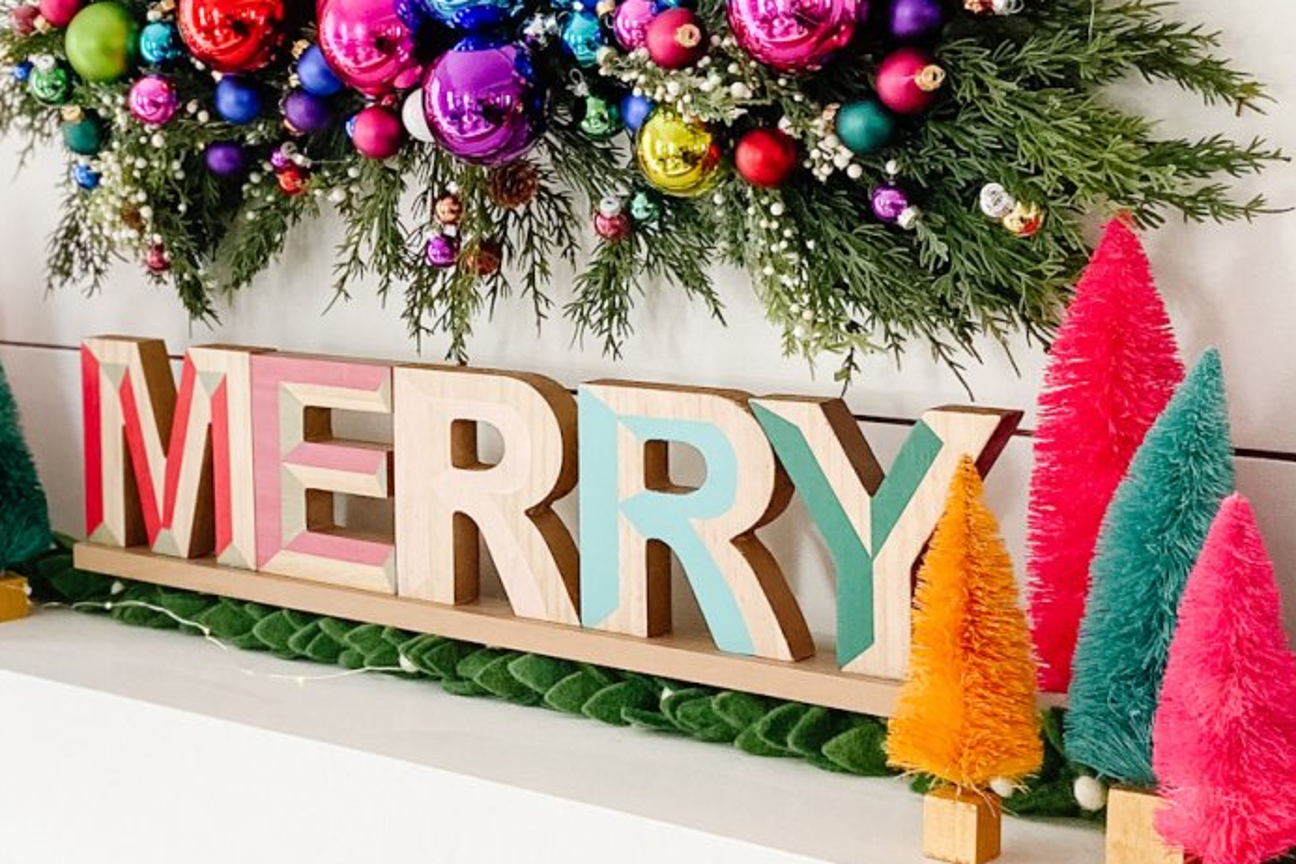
- What depth does the camera see the pink bottlebrush tree @ <1089, 432> at?
- Roughly 1.23m
